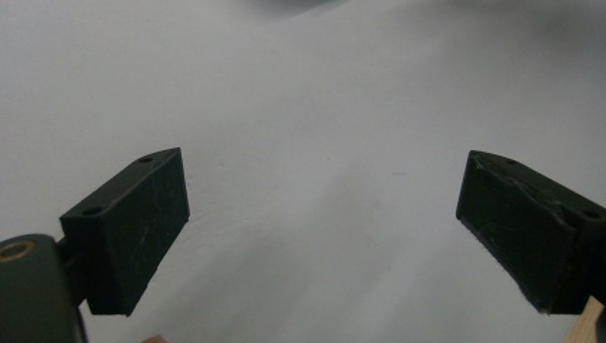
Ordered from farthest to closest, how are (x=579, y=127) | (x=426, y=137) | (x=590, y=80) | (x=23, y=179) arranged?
1. (x=590, y=80)
2. (x=579, y=127)
3. (x=426, y=137)
4. (x=23, y=179)

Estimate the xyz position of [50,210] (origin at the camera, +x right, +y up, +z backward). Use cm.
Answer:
(-11.0, -1.7, -13.5)

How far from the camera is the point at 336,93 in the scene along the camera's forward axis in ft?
0.65

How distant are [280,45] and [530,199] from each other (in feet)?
0.61

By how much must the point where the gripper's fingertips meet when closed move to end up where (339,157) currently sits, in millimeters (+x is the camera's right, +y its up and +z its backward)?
(15, 3, -63)

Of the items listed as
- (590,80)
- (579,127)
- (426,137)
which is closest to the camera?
(426,137)

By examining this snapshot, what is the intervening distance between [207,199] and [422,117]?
0.455 feet

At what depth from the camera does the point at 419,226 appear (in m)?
0.15

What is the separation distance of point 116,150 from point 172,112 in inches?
1.39

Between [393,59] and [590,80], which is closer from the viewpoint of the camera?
[393,59]

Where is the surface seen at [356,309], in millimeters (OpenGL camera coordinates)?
(22, -57, -129)

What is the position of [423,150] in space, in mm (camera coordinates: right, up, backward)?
(71, 12, -182)

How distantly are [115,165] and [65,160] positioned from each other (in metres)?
0.02

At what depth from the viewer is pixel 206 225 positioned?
140 mm

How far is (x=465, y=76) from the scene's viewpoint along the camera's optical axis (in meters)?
0.23

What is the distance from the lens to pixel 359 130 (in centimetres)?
18.3

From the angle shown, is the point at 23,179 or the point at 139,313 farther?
the point at 23,179

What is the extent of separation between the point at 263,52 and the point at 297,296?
0.516 ft

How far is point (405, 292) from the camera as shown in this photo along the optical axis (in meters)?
0.14

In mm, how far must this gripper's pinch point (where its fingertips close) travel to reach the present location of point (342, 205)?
54

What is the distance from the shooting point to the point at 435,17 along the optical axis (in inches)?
10.36

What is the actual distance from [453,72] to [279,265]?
190mm

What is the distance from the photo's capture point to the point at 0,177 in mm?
139

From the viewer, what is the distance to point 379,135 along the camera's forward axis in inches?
7.23

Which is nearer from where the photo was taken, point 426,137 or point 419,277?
point 419,277

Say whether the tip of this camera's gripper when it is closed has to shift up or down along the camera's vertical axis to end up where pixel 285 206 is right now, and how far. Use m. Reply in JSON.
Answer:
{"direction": "down", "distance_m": 0.021}

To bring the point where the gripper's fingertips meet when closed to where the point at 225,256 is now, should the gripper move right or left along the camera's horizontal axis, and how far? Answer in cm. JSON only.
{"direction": "left", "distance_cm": 3.8}
